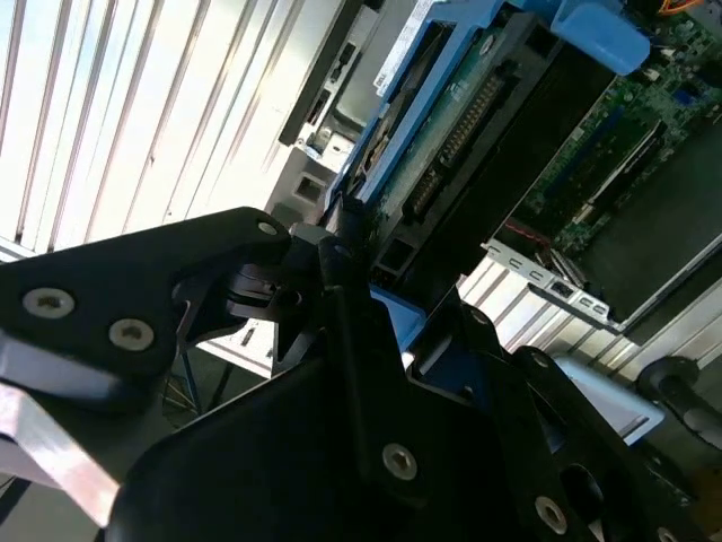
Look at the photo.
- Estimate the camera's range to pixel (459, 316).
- 0.128 m
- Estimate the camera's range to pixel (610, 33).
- 0.096 m
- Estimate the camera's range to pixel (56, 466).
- 0.066 m
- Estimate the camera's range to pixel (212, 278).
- 0.099 m
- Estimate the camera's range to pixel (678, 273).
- 0.367 m
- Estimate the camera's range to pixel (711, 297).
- 0.574 m
